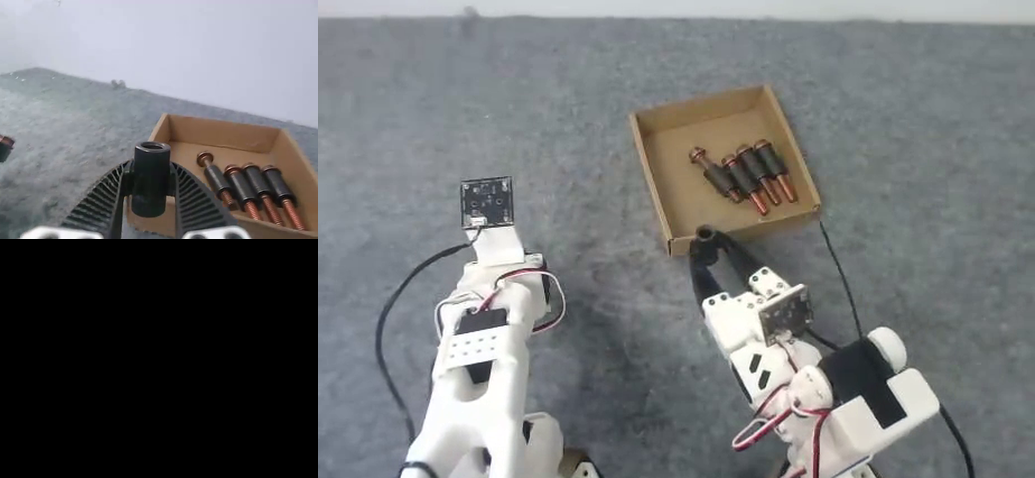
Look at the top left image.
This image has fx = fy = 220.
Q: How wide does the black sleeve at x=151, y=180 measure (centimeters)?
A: 1.9
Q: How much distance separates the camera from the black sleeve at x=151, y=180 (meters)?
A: 0.111
